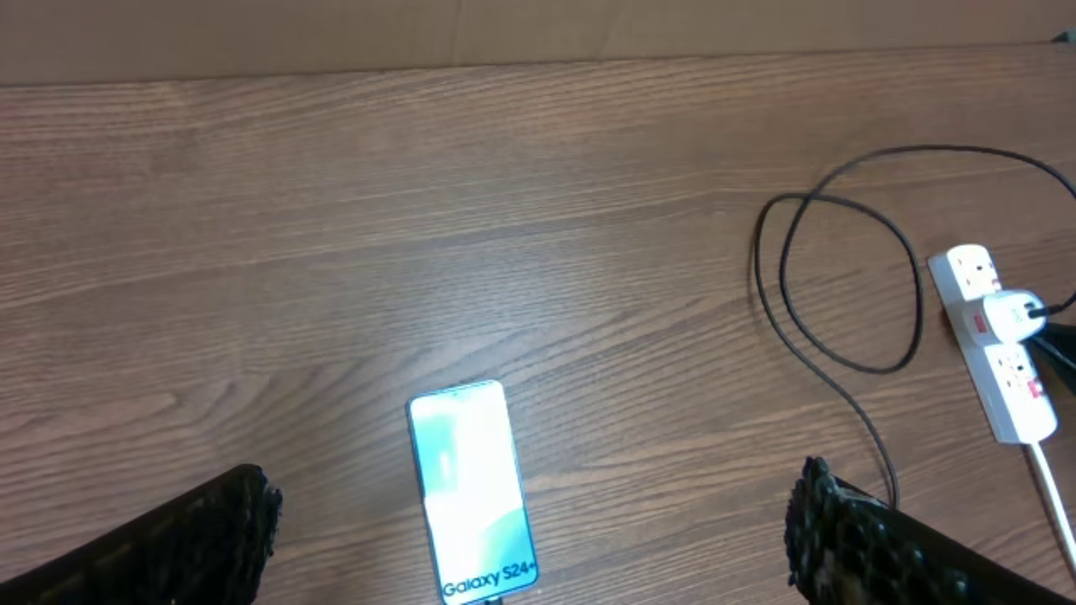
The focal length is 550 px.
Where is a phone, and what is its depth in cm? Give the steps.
Position in the image: (461, 429)
Opposite edges: (424, 502), (522, 483)
Apparent size = √((522 − 424)² + (502 − 483)²) = 100 px
Actual size ≈ 7.6 cm
Distance = focal length × actual size ÷ apparent size = 550 × 7.6 ÷ 100 = 41.8 cm
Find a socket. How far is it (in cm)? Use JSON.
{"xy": [1017, 405], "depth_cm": 54.6}
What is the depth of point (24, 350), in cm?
37.9
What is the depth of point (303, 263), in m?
0.438
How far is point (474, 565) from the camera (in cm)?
40.8
